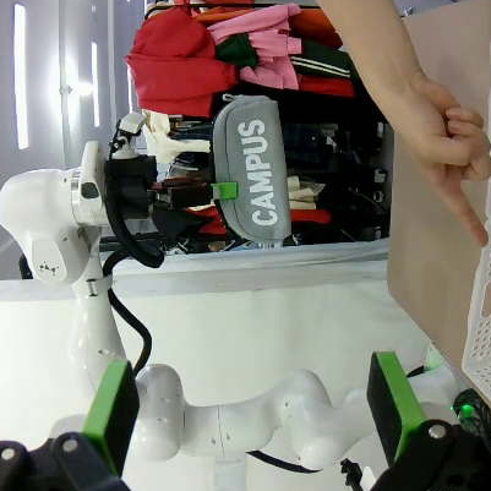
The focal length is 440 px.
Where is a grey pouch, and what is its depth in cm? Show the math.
Pixel: (249, 154)
Edge pixels: (243, 97), (256, 240)
Apparent size = √((256 − 243)² + (240 − 97)²) = 144 px
Real size ≈ 19.9 cm
Depth = focal length × real size / apparent size = 440 × 19.9 / 144 = 60.8 cm
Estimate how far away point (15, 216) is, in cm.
56.7
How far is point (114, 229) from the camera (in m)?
0.573
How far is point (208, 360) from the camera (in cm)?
194.6
